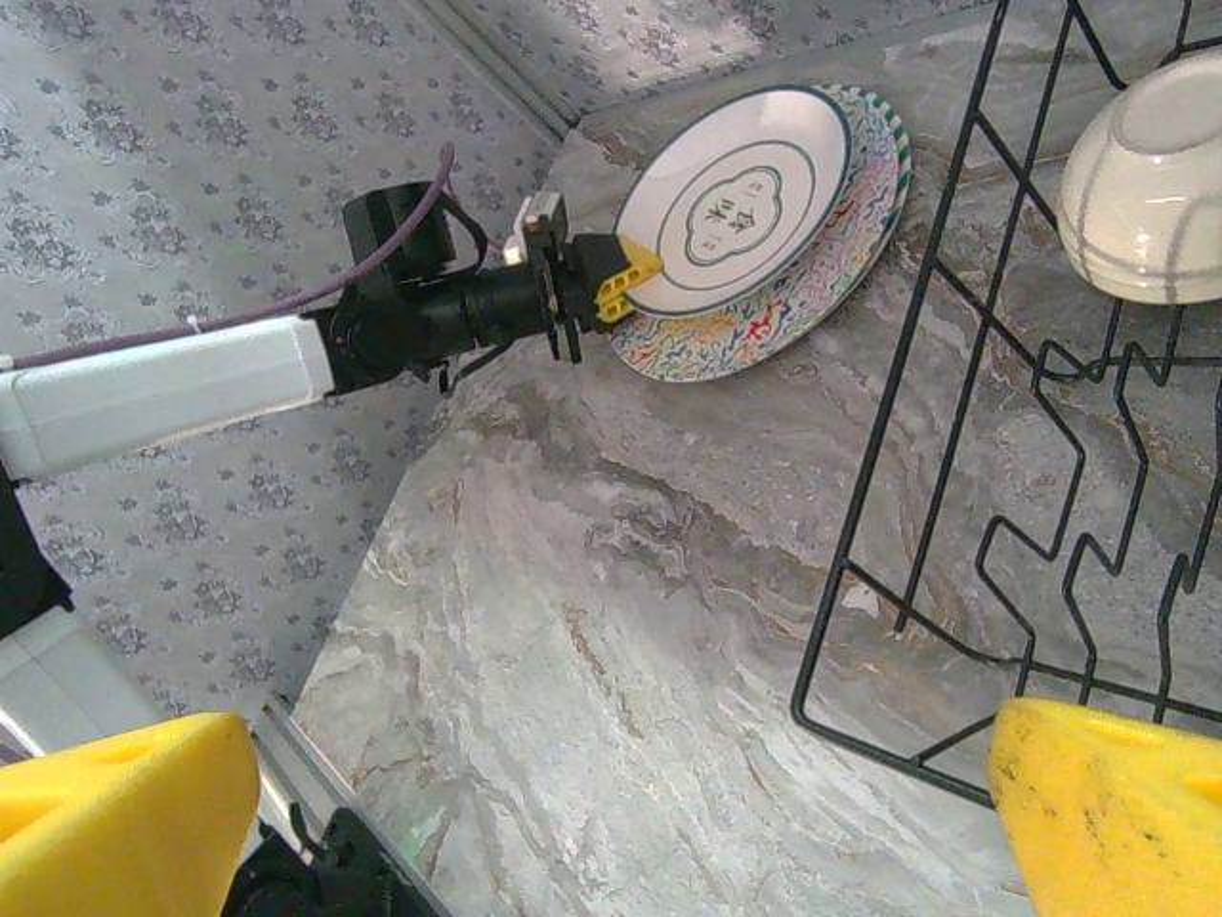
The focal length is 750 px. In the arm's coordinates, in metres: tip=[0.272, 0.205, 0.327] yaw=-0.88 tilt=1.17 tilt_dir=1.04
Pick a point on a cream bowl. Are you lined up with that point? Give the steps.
Cream bowl: at (1138, 209)
Going straight down, the gripper lands at: (1120, 890)
Gap right in the picture ≈ 0.111 m
Gap up in the picture ≈ 0.241 m
Picture right, in the arm's axes = (cos(yaw), sin(yaw)) = (cos(-0.88), sin(-0.88)) = (0.637, -0.771)
Picture up, in the arm's axes = (-sin(yaw), cos(yaw)) = (0.771, 0.637)
Move = gap right × picture right + gap up × picture up = 0.111 × (0.637, -0.771) + 0.241 × (0.771, 0.637) = (0.257, 0.068) m
Target = tip + move = (0.272, 0.205) + (0.257, 0.068) = (0.529, 0.273) m
Length of the move = √(0.257² + 0.068²) = 0.266 m
Lined up (within 0.02 m)? 0.266 ≥ 0.02, so no
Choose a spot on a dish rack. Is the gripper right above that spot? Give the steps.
Dish rack: at (1058, 367)
Going straight down, the gripper lands at: (1120, 890)
Gap right in the picture ≈ 0.057 m (as if seen from straight overhead; perspective puts the point's pixel left of the landing spot)
Gap up in the picture ≈ 0.233 m
Picture right, in the arm's axes = (cos(yaw), sin(yaw)) = (cos(-0.88), sin(-0.88)) = (0.637, -0.771)
Picture up, in the arm's axes = (-sin(yaw), cos(yaw)) = (0.771, 0.637)
Move = gap right × picture right + gap up × picture up = 0.057 × (0.637, -0.771) + 0.233 × (0.771, 0.637) = (0.216, 0.104) m
Target = tip + move = (0.272, 0.205) + (0.216, 0.104) = (0.488, 0.309) m
Length of the move = √(0.216² + 0.104²) = 0.240 m
Lined up (within 0.02 m)? 0.240 ≥ 0.02, so no
